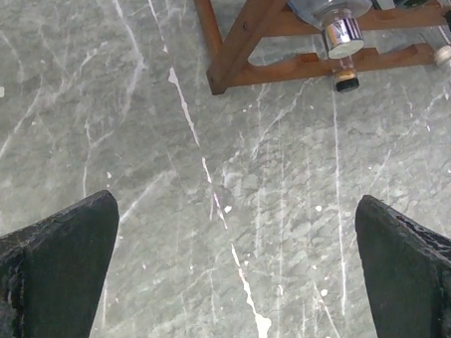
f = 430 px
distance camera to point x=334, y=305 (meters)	0.477
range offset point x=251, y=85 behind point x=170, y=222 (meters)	0.076
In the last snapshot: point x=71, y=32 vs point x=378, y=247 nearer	point x=378, y=247
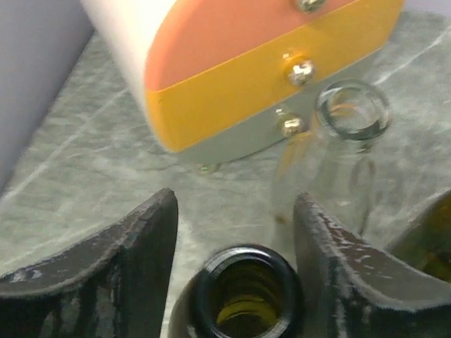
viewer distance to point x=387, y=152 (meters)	0.436
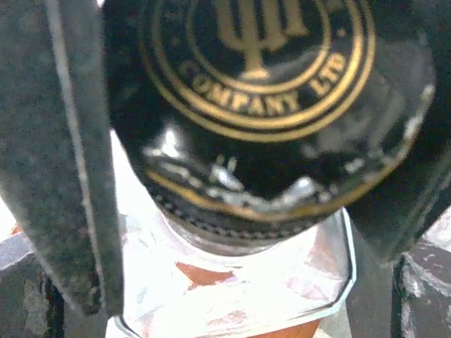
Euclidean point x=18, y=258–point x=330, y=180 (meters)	0.068
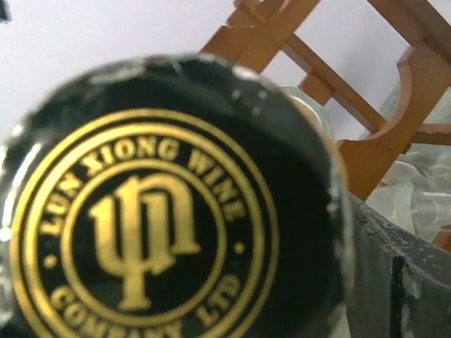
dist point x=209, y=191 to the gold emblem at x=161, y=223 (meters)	0.009
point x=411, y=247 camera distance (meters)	0.092
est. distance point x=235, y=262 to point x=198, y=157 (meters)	0.017
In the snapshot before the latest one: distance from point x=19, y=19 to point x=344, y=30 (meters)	0.032
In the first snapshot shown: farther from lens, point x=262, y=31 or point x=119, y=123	point x=119, y=123
